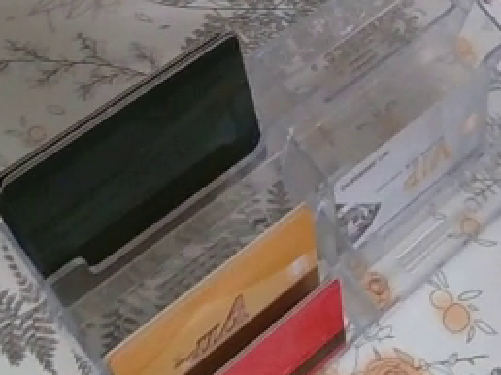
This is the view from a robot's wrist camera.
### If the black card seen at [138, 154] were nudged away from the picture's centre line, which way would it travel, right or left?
left

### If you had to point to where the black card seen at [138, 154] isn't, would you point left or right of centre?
right

